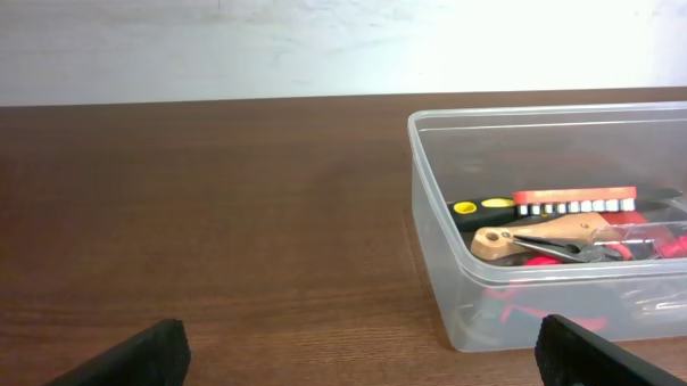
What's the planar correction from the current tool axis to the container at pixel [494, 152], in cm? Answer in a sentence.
To center the container at pixel [494, 152] on the tool axis, the gripper moves 11.9 centimeters to the right and 3.4 centimeters down.
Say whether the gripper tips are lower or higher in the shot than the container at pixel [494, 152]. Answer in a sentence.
The gripper tips are lower in the shot.
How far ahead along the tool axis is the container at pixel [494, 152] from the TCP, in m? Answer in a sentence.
In the gripper's forward direction, the gap from the tips to the container at pixel [494, 152] measures 0.260 meters.
